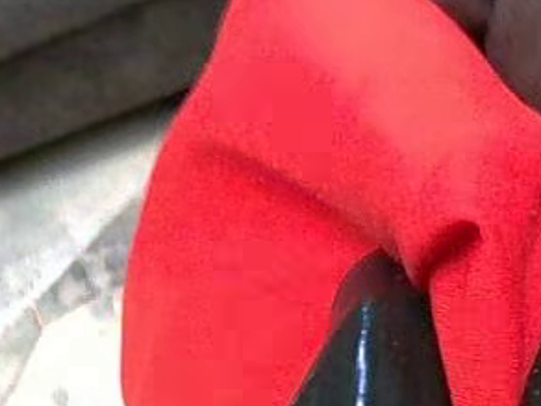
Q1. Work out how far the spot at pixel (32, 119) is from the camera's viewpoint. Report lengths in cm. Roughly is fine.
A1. roughly 93 centimeters

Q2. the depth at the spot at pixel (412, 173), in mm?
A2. roughly 75 millimeters

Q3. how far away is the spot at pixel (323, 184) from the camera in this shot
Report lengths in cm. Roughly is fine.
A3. roughly 11 centimeters

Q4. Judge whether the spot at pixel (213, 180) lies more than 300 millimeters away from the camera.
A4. nope

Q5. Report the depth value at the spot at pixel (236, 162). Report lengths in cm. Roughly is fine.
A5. roughly 14 centimeters

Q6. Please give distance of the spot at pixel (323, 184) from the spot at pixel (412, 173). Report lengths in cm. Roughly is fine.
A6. roughly 3 centimeters

